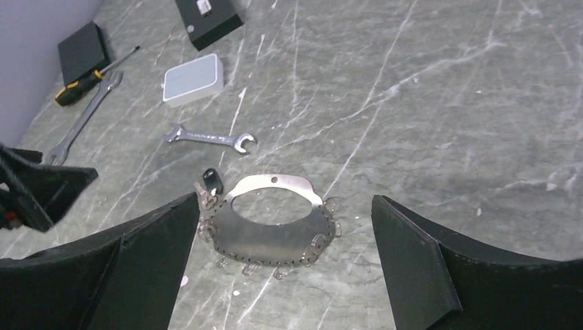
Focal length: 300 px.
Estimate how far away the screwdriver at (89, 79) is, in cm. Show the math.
Physical size ≈ 19.6 cm
Endpoints: (57, 103), (138, 46)
Size in pixels = √((138 − 57)² + (103 − 46)²) = 99 px
Depth = focal length × physical size ÷ size in pixels = 300 × 19.6 ÷ 99 = 59.4 cm
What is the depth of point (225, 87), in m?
0.50
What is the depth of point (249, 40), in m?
0.53
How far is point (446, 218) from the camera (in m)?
0.32
